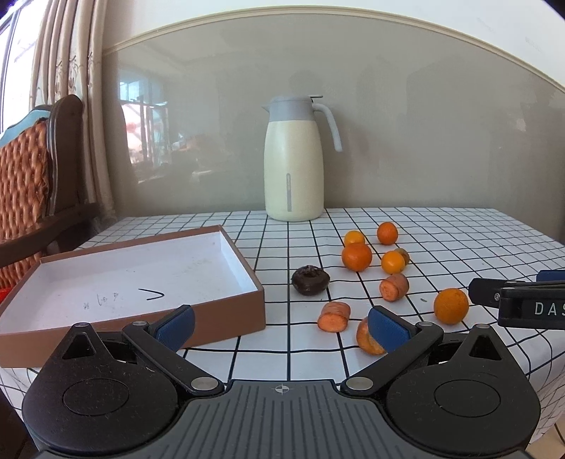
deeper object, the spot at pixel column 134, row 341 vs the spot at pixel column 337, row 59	the spot at pixel column 337, row 59
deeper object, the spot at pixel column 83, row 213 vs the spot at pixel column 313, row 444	the spot at pixel column 83, row 213
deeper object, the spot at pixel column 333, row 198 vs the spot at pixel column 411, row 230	the spot at pixel column 333, row 198
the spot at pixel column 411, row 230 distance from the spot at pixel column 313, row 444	51 centimeters
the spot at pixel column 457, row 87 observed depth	53 centimeters
